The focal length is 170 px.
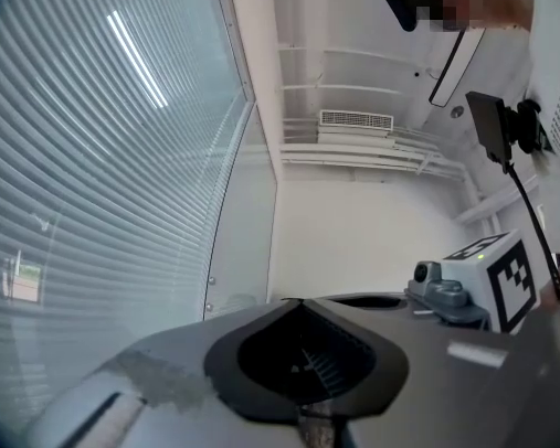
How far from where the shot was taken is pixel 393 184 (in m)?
2.119

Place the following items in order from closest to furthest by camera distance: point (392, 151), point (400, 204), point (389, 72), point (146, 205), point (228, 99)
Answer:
1. point (146, 205)
2. point (228, 99)
3. point (389, 72)
4. point (392, 151)
5. point (400, 204)

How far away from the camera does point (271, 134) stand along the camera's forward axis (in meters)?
1.437

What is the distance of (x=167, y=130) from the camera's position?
1.258 feet

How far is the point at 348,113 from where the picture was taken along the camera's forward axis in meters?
1.445

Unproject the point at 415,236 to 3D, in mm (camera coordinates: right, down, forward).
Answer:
(1858, 205, 1875)

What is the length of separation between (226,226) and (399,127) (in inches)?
98.23

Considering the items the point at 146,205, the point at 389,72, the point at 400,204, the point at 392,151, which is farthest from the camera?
the point at 400,204

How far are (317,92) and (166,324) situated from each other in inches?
90.73

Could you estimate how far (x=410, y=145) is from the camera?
5.624ft

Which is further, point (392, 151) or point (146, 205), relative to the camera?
point (392, 151)

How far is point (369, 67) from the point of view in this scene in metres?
1.190

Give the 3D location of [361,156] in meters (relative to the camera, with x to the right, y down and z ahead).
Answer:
(1.020, -0.853, 1.840)

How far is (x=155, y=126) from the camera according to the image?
339 millimetres

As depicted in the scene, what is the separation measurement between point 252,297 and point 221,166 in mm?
966

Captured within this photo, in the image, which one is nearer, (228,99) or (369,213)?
(228,99)

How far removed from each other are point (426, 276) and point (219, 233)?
74.2 cm

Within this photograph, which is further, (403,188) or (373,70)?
(403,188)

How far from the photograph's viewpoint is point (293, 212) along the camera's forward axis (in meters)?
2.036

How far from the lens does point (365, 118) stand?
145.6 centimetres

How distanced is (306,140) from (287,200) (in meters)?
0.810

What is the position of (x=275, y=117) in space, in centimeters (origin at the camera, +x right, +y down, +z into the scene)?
(-6.2, -109.0, 151.9)

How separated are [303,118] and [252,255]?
1.704 meters
